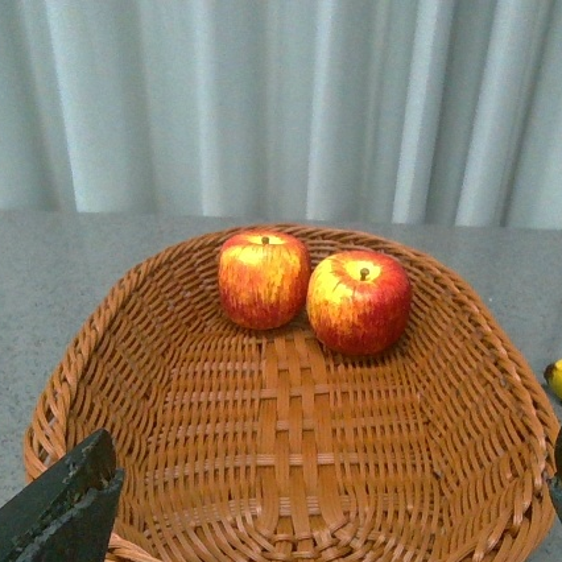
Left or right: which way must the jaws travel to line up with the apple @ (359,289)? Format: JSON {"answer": "right"}
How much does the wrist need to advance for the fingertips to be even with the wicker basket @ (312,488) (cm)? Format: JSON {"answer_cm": 11.4}
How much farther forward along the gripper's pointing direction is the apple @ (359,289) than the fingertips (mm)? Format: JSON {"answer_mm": 222}
